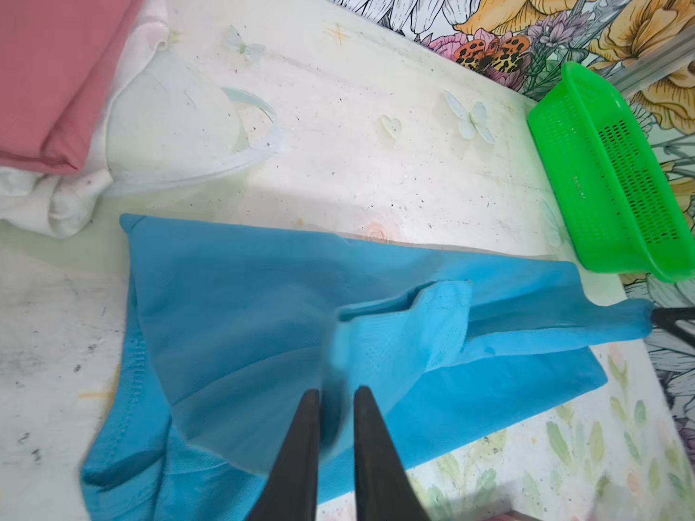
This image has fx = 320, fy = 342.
What is the up/down distance the TCP must travel in the tool frame to align with the point at [4, 53] in millimetres? No need to be exact.

Estimate: 90 mm up.

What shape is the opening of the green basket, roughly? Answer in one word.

Rectangular

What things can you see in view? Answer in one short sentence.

I can see a blue garment, a folded pink cloth, some white fabric, a green plastic basket and gripper fingers on a patterned surface.

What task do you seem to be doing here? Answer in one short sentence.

I seem to be folding a blue piece of clothing.

